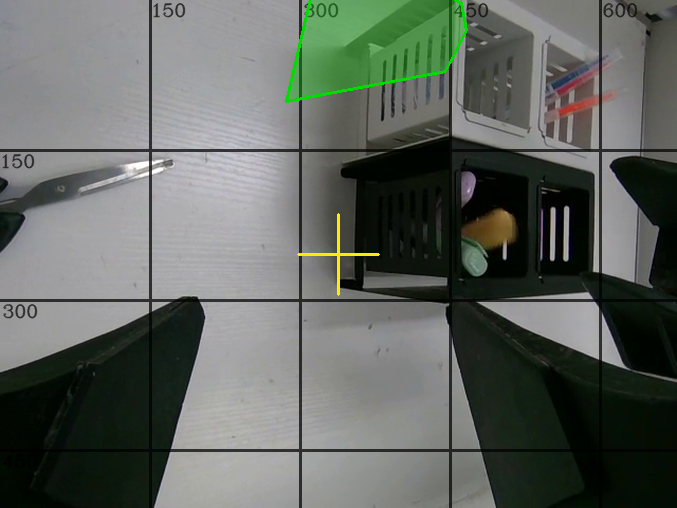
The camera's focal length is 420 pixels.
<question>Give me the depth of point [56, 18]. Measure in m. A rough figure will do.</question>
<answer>0.25</answer>
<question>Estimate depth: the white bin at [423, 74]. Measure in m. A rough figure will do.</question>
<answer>0.30</answer>
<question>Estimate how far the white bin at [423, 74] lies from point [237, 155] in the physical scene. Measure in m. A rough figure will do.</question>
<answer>0.15</answer>
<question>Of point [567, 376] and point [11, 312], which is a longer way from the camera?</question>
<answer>point [11, 312]</answer>
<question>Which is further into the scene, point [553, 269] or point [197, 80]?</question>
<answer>point [553, 269]</answer>
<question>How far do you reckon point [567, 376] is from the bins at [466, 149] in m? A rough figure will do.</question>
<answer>0.22</answer>
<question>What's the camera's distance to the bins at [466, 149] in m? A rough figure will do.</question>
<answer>0.27</answer>
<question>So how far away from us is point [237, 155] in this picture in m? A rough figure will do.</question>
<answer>0.32</answer>
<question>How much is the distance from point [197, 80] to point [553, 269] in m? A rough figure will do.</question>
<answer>0.35</answer>
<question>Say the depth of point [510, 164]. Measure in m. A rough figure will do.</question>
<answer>0.30</answer>
